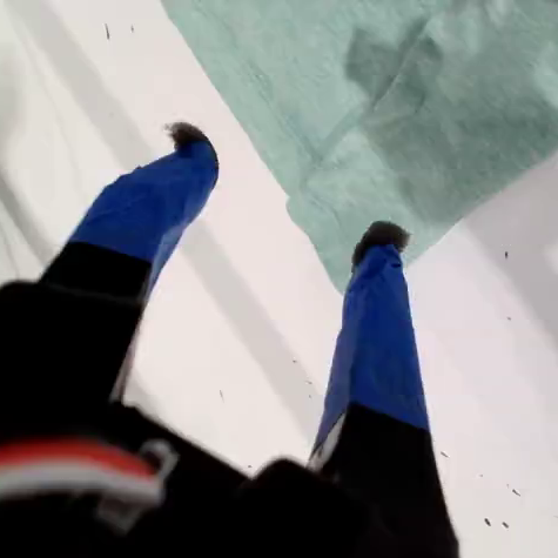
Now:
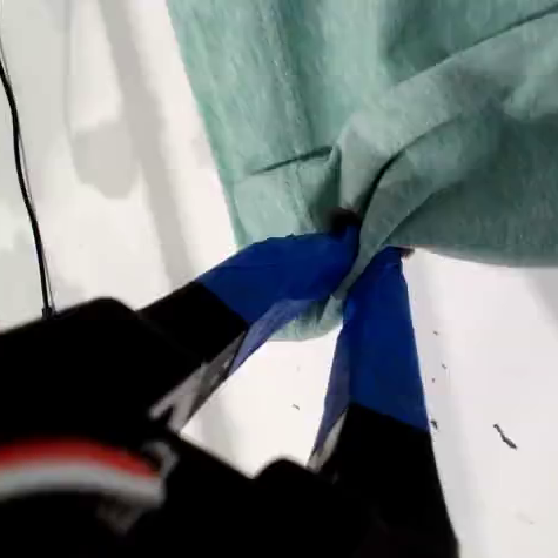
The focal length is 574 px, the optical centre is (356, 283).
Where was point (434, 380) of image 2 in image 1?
[282, 367]
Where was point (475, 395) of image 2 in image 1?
[307, 363]
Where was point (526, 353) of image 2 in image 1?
[313, 314]
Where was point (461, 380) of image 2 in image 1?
[295, 357]
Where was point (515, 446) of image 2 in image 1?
hidden
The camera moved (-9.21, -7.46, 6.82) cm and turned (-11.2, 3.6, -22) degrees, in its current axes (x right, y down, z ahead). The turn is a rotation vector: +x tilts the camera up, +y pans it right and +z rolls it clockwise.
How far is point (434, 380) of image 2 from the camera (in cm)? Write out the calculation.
Same point in image 1: (282, 367)
Lens distortion: small
Corrected for the turn = (282, 367) rotated by (11.2, -3.6, 22) degrees = (241, 216)
Disparity in x = 241 - 434 = -193 px
Pixels from centre = 241 - 356 = -115 px
Depth = (focal length * move right - pixels from centre * move ahead) / disparity = (574 * (-9.21) - (-115) * 6.82) / (-193) = (-5286.54 - (-784.3)) / (-193) = -4502.24 / (-193) = 23.3 cm
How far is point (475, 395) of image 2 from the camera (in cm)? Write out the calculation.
Same point in image 1: (307, 363)
Lens distortion: small
Corrected for the turn = (307, 363) rotated by (11.2, -3.6, 22) degrees = (266, 222)
Disparity in x = 266 - 475 = -209 px
Pixels from centre = 266 - 356 = -90 px
Depth = (focal length * move right - pixels from centre * move ahead) / disparity = (574 * (-9.21) - (-90) * 6.82) / (-209) = (-5286.54 - (-613.8)) / (-209) = -4672.74 / (-209) = 22.4 cm
